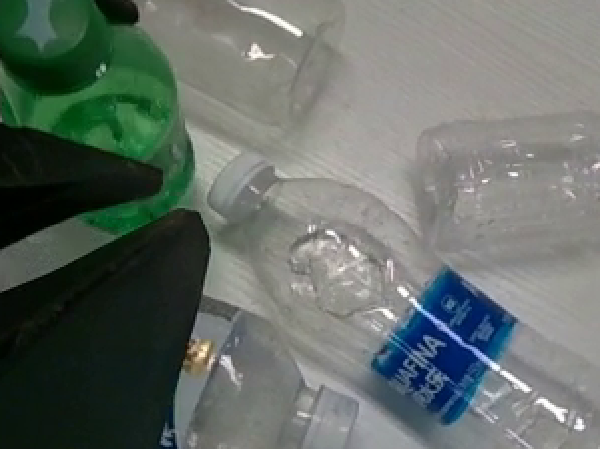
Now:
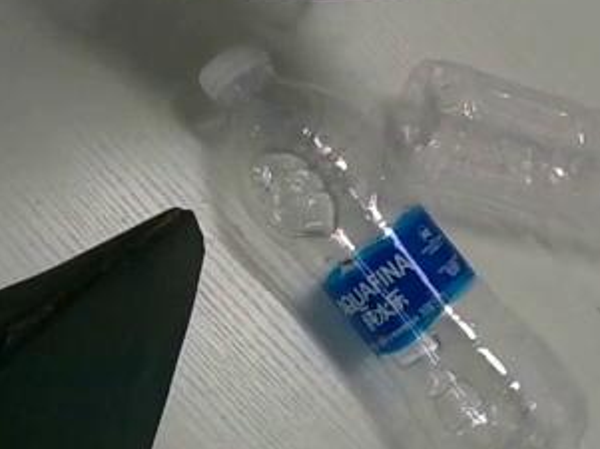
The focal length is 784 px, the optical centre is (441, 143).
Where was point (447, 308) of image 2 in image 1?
[494, 366]
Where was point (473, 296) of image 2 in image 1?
[519, 345]
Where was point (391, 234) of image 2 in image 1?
[421, 309]
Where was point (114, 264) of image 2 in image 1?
on the gripper
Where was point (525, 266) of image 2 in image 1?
[586, 280]
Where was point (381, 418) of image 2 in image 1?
out of view
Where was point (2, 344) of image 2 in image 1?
on the gripper
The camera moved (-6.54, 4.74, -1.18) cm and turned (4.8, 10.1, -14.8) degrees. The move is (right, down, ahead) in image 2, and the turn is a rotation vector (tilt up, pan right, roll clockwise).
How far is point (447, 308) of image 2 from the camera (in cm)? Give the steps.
Match in image 1: (494, 366)
Lens distortion: small
Corrected for the turn = (494, 366) rotated by (-4.8, -10.1, 14.8) degrees = (286, 429)
Parallax in x = 286 - 447 = -161 px
Pixels from centre = 286 - 441 = -155 px
Depth = (focal length * move right - pixels from centre * move ahead) / parallax = (784 * (-6.54) - (-155) * (-1.18)) / (-161) = (-5127.36 - 182.9) / (-161) = -5310.26 / (-161) = 33.0 cm
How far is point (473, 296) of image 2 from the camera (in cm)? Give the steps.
Match in image 1: (519, 345)
Lens distortion: small
Corrected for the turn = (519, 345) rotated by (-4.8, -10.1, 14.8) degrees = (318, 413)
Parallax in x = 318 - 473 = -155 px
Pixels from centre = 318 - 441 = -123 px
Depth = (focal length * move right - pixels from centre * move ahead) / parallax = (784 * (-6.54) - (-123) * (-1.18)) / (-155) = (-5127.36 - 145.14) / (-155) = -5272.5 / (-155) = 34.0 cm
